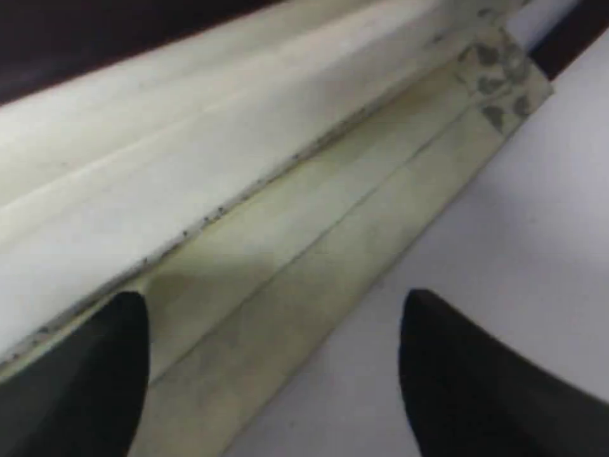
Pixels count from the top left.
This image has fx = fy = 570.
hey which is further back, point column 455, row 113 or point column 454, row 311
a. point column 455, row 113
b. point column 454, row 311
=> a
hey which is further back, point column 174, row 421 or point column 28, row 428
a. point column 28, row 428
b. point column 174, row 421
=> b
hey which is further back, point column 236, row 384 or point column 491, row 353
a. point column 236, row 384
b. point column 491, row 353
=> a
